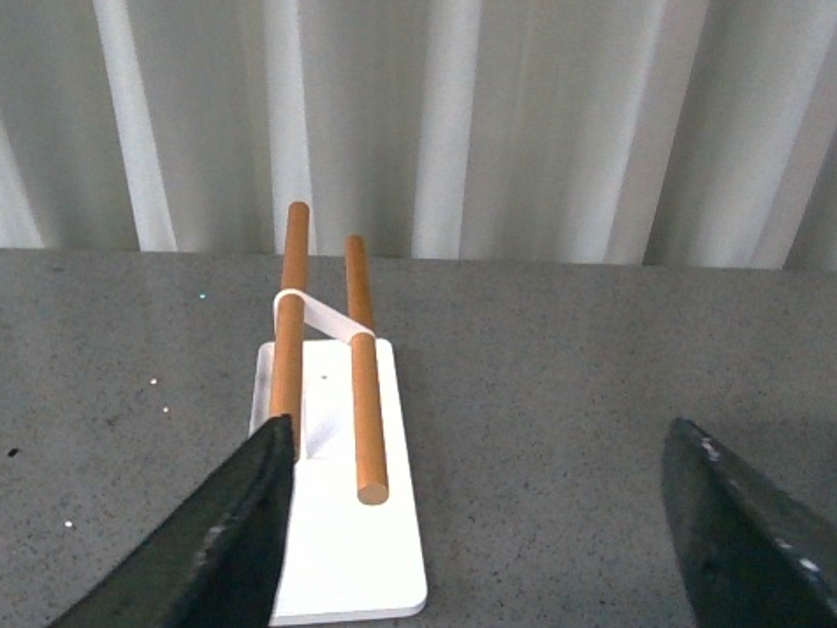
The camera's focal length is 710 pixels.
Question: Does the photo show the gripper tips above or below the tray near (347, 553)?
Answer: In the photo, the gripper tips are above the tray near (347, 553).

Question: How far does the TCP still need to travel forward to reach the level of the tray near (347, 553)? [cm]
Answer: 21 centimeters along the approach axis.

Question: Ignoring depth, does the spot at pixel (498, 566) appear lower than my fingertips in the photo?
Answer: Yes.

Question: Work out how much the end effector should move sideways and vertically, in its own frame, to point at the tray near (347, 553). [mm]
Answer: It's 45 millimeters left and 271 millimeters down.

